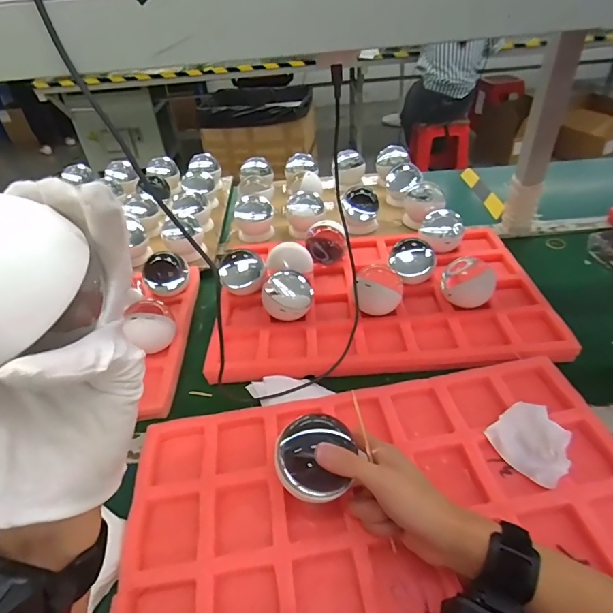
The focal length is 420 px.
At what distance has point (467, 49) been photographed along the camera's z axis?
6.810 ft

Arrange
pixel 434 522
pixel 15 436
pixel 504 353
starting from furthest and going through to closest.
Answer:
pixel 504 353
pixel 434 522
pixel 15 436

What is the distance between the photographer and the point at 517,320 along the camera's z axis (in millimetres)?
604

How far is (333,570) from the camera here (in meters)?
0.371

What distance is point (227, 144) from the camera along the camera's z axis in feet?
7.527

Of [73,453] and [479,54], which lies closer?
[73,453]

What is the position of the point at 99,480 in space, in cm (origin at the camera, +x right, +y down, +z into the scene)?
(-10.0, 8.4, 20.1)

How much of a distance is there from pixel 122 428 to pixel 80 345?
0.199 ft

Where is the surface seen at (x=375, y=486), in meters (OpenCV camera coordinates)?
(0.056, 0.146, 0.340)

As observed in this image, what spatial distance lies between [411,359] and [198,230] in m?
0.476

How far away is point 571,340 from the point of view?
55.3 centimetres

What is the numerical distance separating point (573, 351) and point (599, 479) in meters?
0.192

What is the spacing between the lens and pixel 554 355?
22.16 inches

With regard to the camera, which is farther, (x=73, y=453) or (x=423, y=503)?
(x=423, y=503)

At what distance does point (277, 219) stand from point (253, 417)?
52.1cm

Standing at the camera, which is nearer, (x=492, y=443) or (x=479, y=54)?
(x=492, y=443)

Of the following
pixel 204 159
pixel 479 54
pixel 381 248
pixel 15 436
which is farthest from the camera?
pixel 479 54

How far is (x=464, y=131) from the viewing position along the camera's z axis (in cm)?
241.0

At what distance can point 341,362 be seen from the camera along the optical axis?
568 millimetres

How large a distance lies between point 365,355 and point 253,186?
48.5 cm

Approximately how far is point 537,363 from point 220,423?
0.393m

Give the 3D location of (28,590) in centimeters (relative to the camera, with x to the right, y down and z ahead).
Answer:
(-11.8, 12.0, 17.7)

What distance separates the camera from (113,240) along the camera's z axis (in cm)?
18.6
